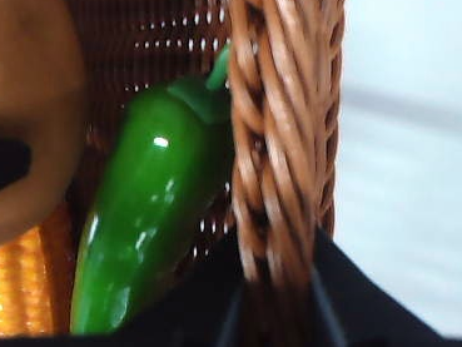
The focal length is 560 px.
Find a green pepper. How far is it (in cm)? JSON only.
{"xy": [168, 168], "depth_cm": 13.6}
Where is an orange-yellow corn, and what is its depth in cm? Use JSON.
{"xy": [9, 290], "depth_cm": 17.6}
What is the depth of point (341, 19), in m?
0.122
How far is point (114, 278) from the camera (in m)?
0.140
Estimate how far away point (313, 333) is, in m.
0.099
